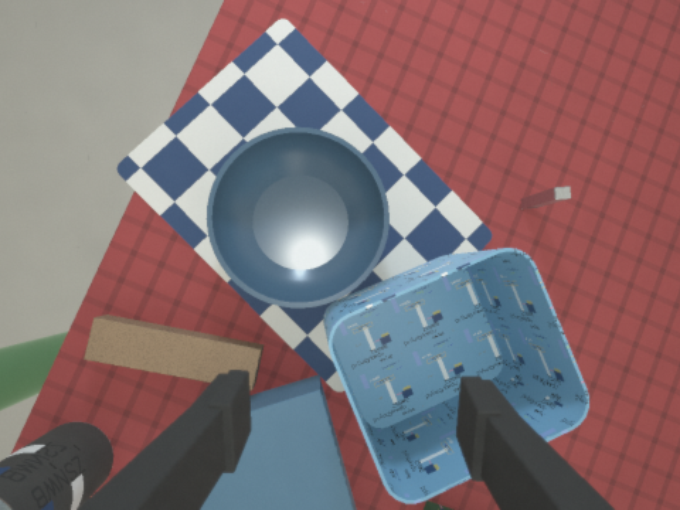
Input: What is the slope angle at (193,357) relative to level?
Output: 0°.
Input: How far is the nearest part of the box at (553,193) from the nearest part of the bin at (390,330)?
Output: 80 millimetres.
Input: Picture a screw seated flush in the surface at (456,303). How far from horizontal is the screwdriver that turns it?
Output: 90°.
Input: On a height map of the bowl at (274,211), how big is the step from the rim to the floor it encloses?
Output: 39 millimetres.
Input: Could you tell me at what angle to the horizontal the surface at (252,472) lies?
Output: 0°.
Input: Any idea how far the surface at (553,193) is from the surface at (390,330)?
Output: 190 millimetres.
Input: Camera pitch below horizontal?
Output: 85°.
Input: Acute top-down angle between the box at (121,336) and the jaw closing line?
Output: 11°.
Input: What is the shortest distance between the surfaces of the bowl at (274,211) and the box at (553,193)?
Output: 144 millimetres.
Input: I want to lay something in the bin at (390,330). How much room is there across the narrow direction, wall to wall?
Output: 127 millimetres.
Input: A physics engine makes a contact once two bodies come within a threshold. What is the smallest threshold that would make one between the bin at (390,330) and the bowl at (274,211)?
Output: 4 millimetres.
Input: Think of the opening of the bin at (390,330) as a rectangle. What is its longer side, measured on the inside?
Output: 147 millimetres.
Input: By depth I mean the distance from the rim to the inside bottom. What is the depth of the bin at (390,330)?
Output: 120 millimetres.
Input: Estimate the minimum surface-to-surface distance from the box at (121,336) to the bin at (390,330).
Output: 58 millimetres.
